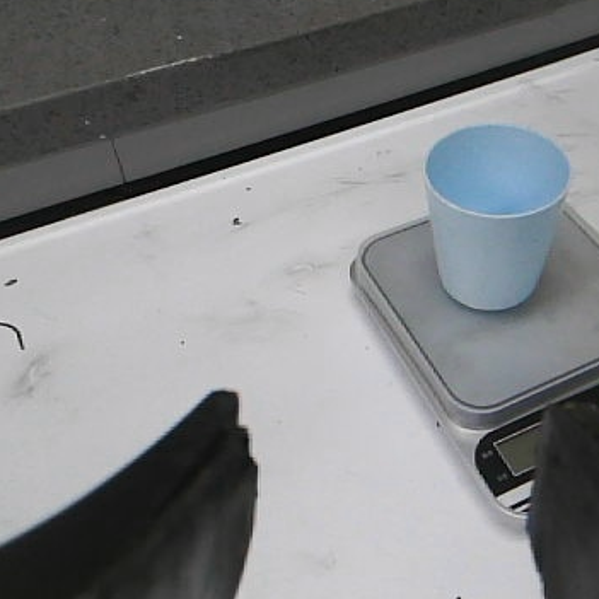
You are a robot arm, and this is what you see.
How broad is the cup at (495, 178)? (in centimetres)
6.4 centimetres

